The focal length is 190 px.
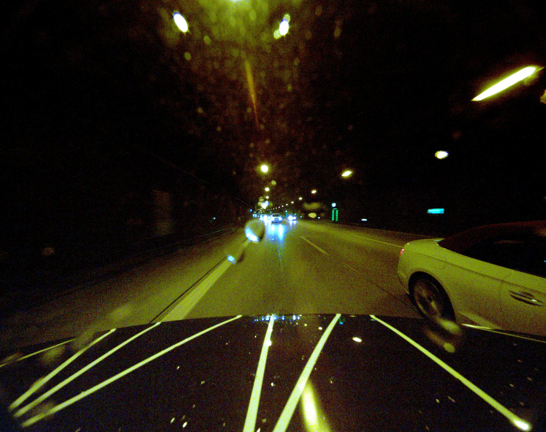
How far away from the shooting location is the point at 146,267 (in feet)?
21.2

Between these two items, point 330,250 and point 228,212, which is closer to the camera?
point 330,250

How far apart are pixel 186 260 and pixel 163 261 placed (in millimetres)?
835

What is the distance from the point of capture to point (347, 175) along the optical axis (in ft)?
50.8

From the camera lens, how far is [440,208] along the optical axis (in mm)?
12414

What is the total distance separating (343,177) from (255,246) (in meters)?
11.1

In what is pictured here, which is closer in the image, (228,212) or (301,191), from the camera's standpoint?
(228,212)

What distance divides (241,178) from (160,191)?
373 inches

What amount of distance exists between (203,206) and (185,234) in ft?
12.0

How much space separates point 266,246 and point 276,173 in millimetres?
7516

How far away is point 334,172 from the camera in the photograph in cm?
1575

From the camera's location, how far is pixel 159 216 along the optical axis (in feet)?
29.2

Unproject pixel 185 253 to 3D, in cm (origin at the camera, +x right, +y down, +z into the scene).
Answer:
(-425, 167, 918)

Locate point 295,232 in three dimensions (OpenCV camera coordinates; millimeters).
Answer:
(1954, 1314, 17675)

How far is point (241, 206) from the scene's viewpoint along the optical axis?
32508mm

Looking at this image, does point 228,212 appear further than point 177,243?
Yes

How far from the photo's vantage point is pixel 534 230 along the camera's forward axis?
7.90m

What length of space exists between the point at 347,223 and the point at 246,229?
13814mm

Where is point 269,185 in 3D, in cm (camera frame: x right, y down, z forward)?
(-54, -376, 2201)

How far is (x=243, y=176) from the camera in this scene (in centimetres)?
1679

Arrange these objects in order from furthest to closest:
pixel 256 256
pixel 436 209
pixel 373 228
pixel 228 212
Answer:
pixel 228 212 > pixel 373 228 > pixel 436 209 > pixel 256 256

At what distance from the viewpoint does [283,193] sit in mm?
31748

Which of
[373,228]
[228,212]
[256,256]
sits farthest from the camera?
[228,212]
